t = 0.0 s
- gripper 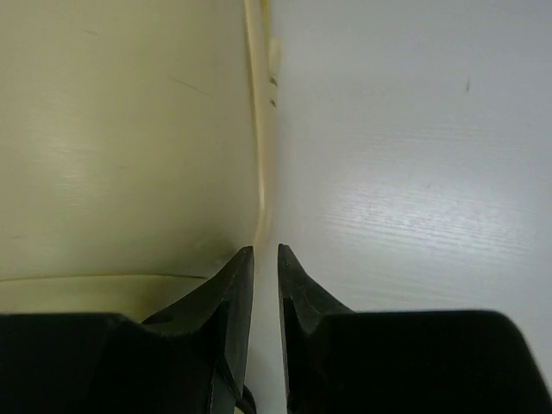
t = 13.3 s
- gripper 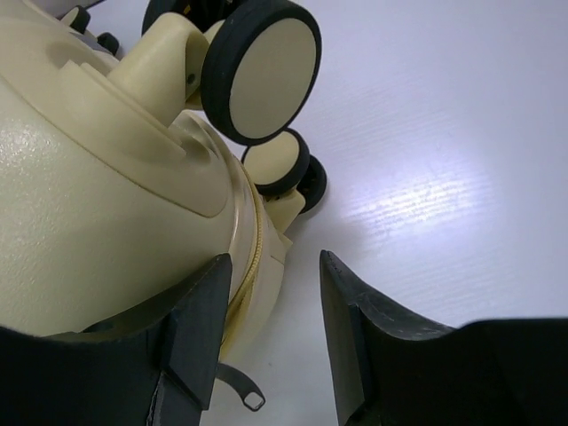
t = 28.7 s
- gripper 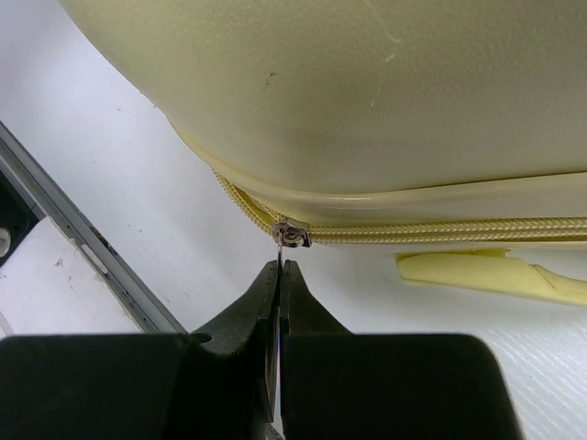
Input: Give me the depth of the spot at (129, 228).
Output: Its depth is about 29.7 cm.
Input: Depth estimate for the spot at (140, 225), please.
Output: Roughly 29.4 cm from the viewpoint.
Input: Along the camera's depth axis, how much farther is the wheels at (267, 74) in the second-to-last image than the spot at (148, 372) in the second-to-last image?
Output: It's 5.6 cm deeper.
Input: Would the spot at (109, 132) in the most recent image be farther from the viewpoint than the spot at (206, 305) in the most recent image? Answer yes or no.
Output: Yes
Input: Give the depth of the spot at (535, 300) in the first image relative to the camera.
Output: About 23.6 cm.
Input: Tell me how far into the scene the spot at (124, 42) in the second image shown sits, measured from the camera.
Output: 40.3 cm or so.
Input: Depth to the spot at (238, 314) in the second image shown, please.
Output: Roughly 16.1 cm.
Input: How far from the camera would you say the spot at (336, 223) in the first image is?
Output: About 26.2 cm from the camera.
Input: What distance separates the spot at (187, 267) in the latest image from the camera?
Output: About 27.2 cm from the camera.
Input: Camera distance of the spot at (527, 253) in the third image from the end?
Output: I'd say 23.8 cm.
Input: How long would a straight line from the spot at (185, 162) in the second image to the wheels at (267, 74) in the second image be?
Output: 4.3 cm or so.
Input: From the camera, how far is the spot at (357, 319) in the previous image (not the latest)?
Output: About 8.0 cm from the camera.
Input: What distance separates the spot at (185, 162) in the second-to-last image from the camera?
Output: About 12.7 cm.
